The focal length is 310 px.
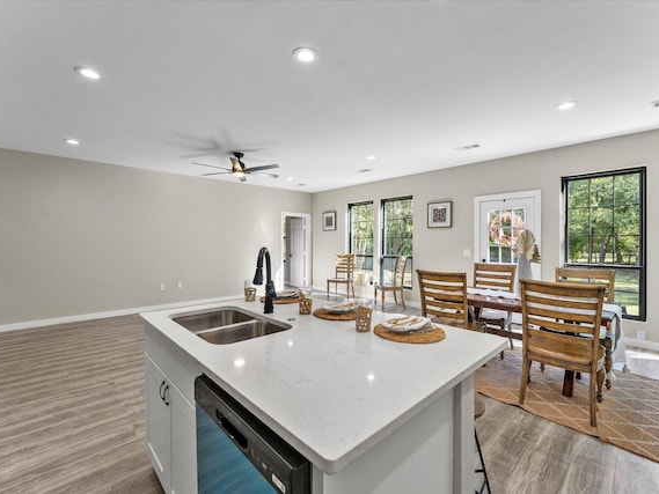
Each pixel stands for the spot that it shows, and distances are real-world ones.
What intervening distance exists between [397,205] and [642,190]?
3.56 meters

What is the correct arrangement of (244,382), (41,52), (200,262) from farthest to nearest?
(200,262) → (41,52) → (244,382)

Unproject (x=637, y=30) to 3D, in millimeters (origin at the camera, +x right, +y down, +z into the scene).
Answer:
(1895, -1330, 1876)

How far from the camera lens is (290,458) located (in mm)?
665

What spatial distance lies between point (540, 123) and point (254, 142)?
3328 millimetres

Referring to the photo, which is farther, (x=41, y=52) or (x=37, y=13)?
(x=41, y=52)

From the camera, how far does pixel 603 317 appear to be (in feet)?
7.51

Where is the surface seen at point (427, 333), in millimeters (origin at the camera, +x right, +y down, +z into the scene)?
(430, 378, 1351)

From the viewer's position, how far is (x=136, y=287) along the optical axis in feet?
18.0

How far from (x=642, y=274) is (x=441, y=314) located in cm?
268

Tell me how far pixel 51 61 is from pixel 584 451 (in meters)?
4.41

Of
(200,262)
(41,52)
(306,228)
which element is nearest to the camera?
(41,52)

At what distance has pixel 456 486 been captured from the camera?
999mm

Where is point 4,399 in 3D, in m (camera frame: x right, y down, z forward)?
(-2.62, 1.23, 2.59)

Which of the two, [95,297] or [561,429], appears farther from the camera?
[95,297]

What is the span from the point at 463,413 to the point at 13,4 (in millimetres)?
2956

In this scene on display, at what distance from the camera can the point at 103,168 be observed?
5178 millimetres

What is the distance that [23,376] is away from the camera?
9.90 feet

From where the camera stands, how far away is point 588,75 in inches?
94.0

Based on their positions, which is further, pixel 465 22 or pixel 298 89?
pixel 298 89

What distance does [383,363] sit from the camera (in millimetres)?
1037

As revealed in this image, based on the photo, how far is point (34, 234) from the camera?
463cm

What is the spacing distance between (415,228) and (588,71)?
12.1 ft
